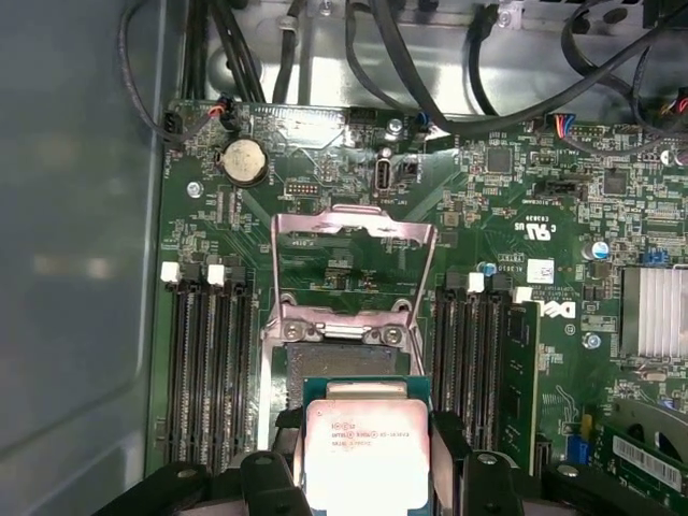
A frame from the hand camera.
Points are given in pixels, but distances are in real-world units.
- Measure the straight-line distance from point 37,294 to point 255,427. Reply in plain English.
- A string stretched from point 37,294 to point 255,427 would measure 11.4 centimetres.
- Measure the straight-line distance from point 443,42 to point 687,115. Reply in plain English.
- A string stretched from point 443,42 to point 687,115 would measure 12.5 centimetres.
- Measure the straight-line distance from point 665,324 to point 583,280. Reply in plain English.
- A string stretched from point 665,324 to point 583,280 would measure 4.1 centimetres.
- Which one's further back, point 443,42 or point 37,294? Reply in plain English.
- Between point 443,42 and point 37,294, the greater distance from the camera belongs to point 443,42.
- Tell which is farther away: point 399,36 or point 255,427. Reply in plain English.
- Ranking point 399,36 and point 255,427 by depth, the farther comes out as point 255,427.
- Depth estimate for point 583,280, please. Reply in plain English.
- The z-distance from the camera to point 583,280 is 20.7 centimetres.
